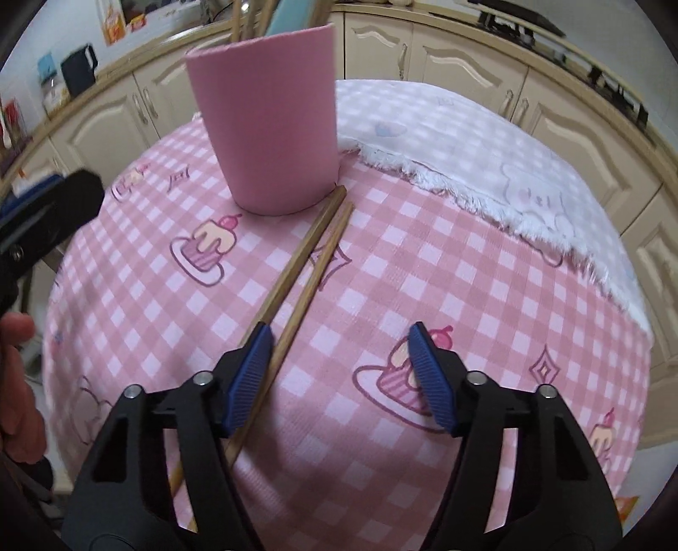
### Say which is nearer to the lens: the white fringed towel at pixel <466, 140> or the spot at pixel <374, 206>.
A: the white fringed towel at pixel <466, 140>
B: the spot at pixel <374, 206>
B

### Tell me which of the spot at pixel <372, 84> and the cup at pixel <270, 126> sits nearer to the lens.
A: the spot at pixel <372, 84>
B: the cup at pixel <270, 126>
B

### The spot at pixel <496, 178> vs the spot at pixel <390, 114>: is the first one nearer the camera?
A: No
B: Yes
B

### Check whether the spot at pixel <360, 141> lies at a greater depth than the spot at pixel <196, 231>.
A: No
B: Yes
B

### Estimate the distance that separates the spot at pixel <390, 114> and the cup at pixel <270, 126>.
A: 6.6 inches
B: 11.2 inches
A

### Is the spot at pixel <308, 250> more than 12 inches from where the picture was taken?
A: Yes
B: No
B

